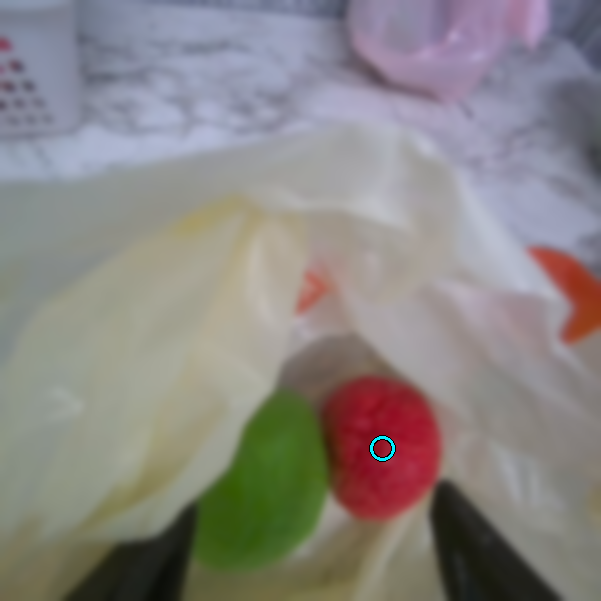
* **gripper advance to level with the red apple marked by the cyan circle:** 3.9 centimetres
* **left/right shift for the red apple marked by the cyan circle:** right by 3.2 centimetres
